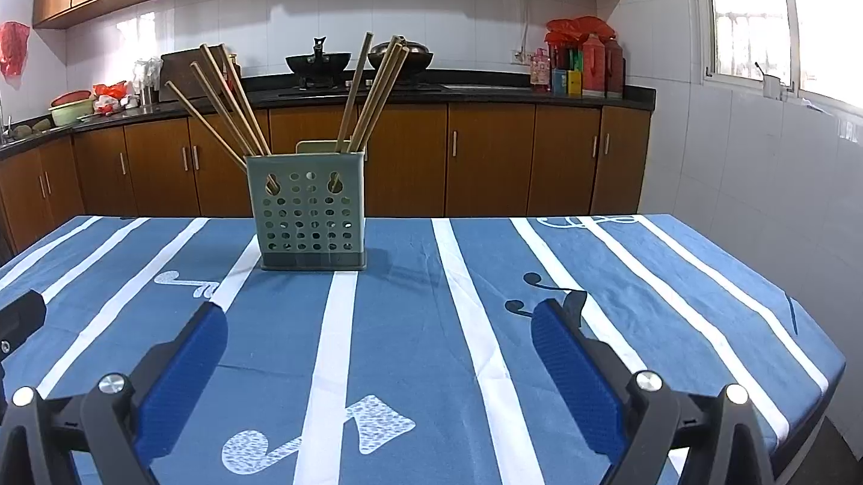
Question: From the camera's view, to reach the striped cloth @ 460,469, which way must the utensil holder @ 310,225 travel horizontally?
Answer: Right

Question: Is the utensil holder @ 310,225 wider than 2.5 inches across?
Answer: Yes

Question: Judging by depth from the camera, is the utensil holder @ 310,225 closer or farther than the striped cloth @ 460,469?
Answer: Farther

